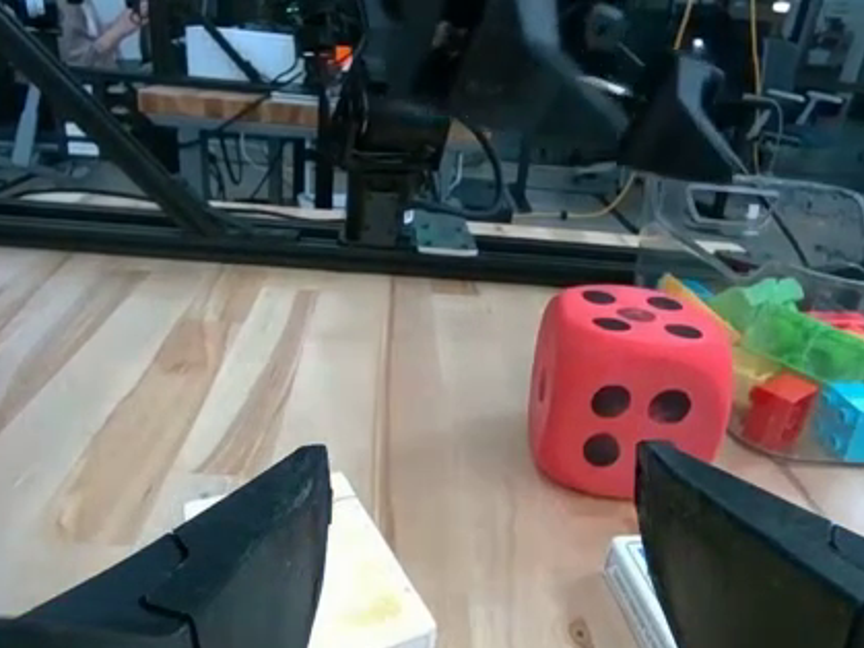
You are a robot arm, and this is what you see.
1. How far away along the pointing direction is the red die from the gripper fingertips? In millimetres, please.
Roughly 172 millimeters.
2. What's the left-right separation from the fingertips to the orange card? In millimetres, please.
Left: 37 millimeters.
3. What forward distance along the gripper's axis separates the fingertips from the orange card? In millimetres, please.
Roughly 90 millimeters.
